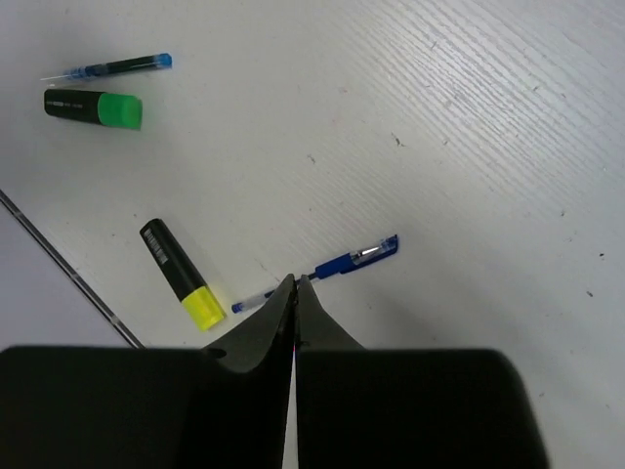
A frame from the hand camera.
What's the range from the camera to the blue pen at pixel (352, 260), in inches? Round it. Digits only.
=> 11
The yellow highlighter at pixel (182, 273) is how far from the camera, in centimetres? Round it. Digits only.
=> 32
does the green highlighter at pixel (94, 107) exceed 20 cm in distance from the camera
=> yes
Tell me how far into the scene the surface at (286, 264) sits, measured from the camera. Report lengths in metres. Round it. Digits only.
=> 0.30
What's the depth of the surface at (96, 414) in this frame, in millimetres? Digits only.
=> 30
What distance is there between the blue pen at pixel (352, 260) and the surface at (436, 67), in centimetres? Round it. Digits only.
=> 14
